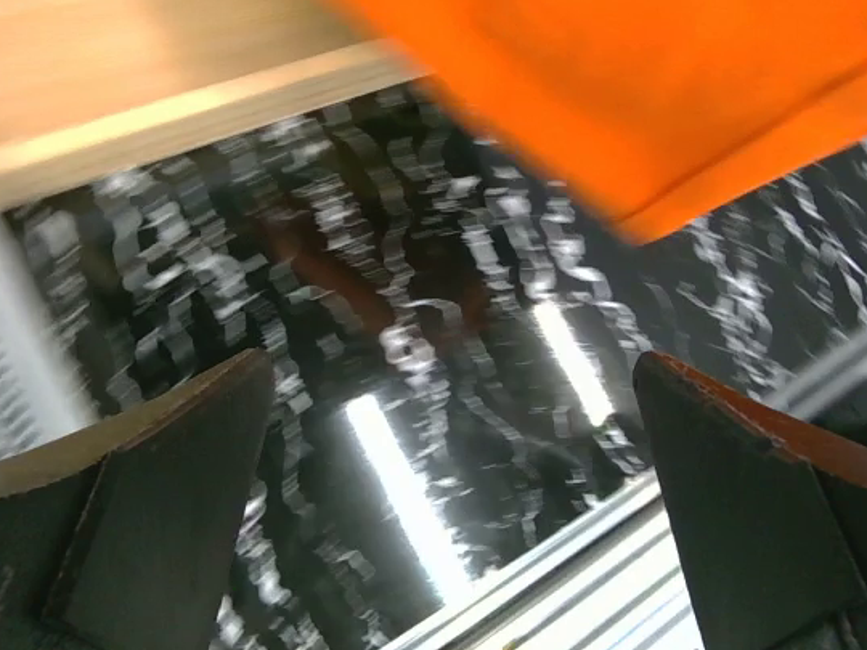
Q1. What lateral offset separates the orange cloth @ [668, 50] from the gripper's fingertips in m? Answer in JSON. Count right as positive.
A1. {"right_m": 0.072}

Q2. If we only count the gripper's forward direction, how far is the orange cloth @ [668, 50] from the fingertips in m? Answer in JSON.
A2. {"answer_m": 0.123}

